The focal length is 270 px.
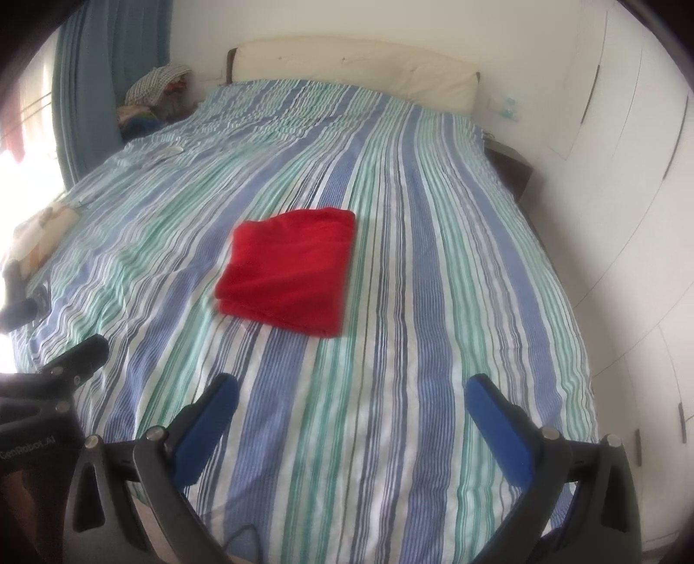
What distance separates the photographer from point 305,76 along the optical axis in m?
1.227

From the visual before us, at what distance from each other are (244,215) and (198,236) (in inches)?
4.25

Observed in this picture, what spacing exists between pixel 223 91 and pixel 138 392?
1.920m

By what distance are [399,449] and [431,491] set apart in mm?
68

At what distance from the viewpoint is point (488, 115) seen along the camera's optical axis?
4.416 ft

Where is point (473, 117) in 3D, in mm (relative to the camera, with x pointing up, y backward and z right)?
(1239, -1380, 839)

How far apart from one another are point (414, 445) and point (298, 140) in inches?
40.77

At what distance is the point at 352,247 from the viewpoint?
0.478 m

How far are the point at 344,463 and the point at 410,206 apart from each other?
21.14 inches

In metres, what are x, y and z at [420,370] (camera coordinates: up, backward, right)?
(-0.097, -0.345, 0.095)

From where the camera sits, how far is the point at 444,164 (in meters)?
0.844

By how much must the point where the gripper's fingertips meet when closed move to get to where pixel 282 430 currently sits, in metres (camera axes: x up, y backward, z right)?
(-0.115, -0.144, -0.079)

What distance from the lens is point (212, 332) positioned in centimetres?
34.2

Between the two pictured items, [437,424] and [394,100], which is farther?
[394,100]

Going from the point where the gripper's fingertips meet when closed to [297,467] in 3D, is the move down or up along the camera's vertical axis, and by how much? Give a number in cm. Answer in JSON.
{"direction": "down", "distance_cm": 15.1}

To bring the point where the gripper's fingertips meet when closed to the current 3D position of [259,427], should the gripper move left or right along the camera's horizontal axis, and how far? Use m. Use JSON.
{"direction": "left", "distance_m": 0.107}

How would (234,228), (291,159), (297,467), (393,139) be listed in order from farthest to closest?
1. (393,139)
2. (291,159)
3. (234,228)
4. (297,467)

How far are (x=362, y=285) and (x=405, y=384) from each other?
173 millimetres

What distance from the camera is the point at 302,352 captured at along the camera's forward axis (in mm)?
345

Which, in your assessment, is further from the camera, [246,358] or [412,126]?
[412,126]

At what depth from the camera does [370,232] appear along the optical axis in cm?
51.2

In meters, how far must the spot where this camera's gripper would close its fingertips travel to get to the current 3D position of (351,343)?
0.233

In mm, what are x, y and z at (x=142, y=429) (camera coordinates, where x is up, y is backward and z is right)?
(-167, -232, -265)

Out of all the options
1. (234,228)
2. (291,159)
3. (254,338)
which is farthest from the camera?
(291,159)

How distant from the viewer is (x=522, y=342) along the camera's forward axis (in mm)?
382

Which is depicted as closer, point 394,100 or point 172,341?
point 172,341

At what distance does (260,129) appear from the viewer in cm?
96.3
